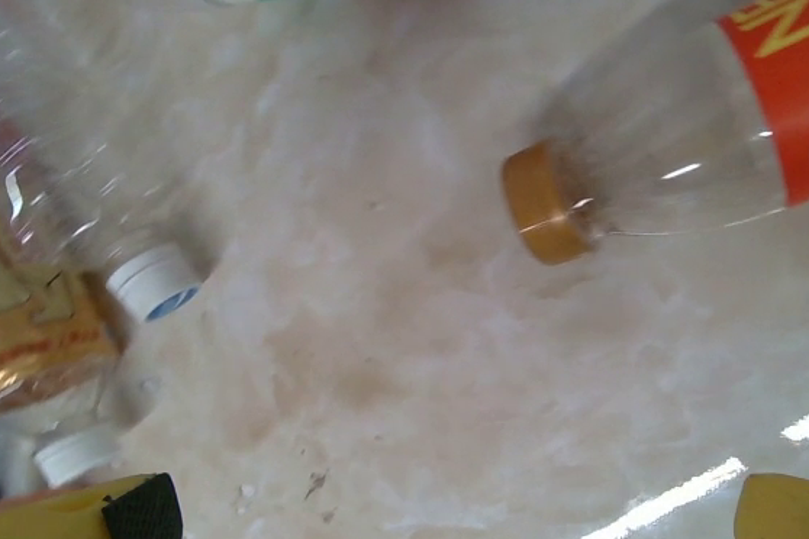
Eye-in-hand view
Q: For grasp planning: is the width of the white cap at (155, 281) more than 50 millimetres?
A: no
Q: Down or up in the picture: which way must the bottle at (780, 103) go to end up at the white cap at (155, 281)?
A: down
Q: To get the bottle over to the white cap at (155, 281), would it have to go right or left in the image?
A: left
